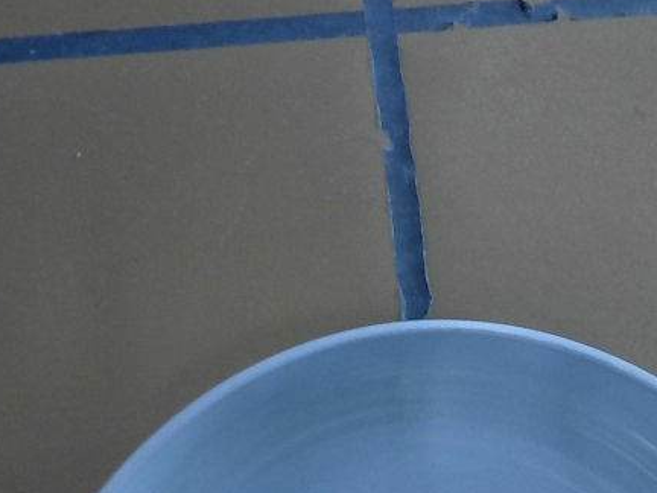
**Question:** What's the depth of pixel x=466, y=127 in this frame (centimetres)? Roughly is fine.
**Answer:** 22 cm

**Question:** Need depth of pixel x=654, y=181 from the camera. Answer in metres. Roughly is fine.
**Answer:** 0.22 m

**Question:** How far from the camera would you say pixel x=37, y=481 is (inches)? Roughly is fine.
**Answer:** 7 in

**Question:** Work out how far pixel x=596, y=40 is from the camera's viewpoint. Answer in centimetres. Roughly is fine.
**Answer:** 23 cm

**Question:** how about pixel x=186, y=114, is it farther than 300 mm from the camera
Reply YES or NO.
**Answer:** NO

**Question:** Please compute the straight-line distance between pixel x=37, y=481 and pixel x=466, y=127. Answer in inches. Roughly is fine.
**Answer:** 6 in

